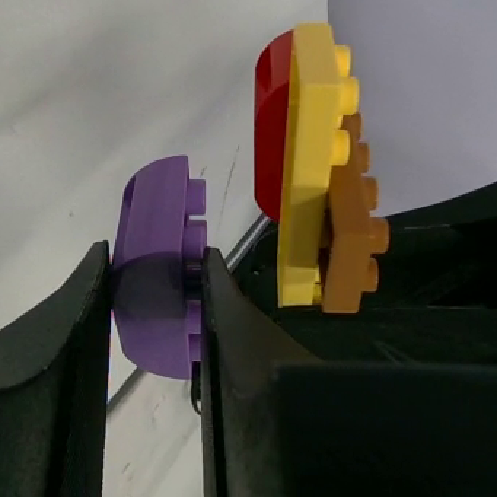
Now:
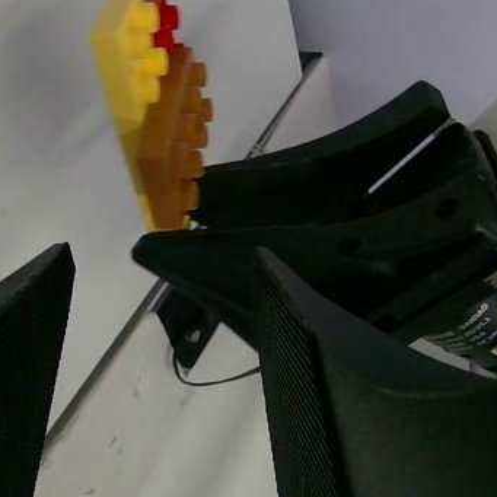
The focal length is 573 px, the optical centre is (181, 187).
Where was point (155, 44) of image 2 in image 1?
moved
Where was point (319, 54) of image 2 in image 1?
hidden
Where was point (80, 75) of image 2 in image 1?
[155, 87]
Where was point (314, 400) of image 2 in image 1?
on the gripper
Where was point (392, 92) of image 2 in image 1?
[414, 151]
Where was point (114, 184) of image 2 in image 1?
hidden
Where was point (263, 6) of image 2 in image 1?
hidden
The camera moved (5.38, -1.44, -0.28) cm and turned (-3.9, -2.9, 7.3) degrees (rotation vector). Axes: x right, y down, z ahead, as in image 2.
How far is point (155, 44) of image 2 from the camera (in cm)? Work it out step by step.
Same point in image 1: it moved, so can't triangulate
Depth ≈ 17.9 cm
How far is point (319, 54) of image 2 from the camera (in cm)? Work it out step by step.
Same point in image 1: hidden, so can't triangulate
Depth ≈ 65.4 cm
